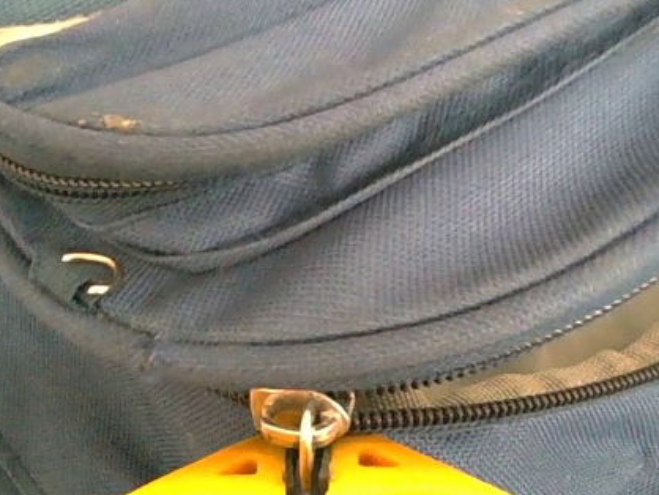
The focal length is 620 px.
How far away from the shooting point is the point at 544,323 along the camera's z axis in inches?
3.26

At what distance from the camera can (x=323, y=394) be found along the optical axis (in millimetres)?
84

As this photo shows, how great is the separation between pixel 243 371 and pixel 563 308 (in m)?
0.044

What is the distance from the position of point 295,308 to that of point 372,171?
0.073 feet

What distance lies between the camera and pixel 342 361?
0.081 m

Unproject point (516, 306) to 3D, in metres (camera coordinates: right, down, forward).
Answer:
(0.025, 0.008, 0.083)

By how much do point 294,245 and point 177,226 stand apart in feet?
0.056

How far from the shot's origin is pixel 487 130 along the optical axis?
0.299 feet

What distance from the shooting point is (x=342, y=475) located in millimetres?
76

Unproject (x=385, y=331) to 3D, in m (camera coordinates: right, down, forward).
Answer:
(0.007, 0.011, 0.082)

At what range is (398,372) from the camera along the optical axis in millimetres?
82

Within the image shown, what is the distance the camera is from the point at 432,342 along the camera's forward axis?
82 mm

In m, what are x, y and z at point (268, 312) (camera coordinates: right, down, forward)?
(-0.009, 0.009, 0.085)

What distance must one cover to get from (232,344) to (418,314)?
0.026 metres

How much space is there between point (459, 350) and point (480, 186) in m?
0.024

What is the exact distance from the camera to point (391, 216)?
0.287ft

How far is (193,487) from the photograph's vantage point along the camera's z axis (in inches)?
2.88
